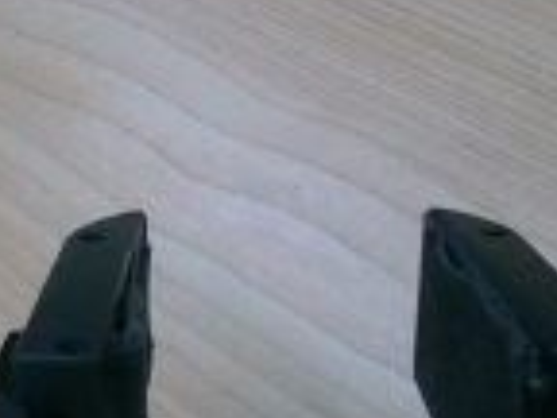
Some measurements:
<question>the depth at the spot at pixel column 44, row 323? Round it. Spell it out.</question>
<answer>three inches</answer>
<question>the depth at the spot at pixel column 48, row 234? Round it. Spell it out.</question>
<answer>seven inches</answer>
<question>the depth at the spot at pixel column 148, row 141? Round it. Spell it out.</question>
<answer>eight inches</answer>
<question>the depth at the spot at pixel column 319, row 79? Round it. Spell it out.</question>
<answer>eight inches</answer>
<question>the depth at the spot at pixel column 411, row 44? Round it. Spell it out.</question>
<answer>eight inches</answer>
<question>the depth at the spot at pixel column 214, row 342? Round it. Spell it out.</question>
<answer>seven inches</answer>
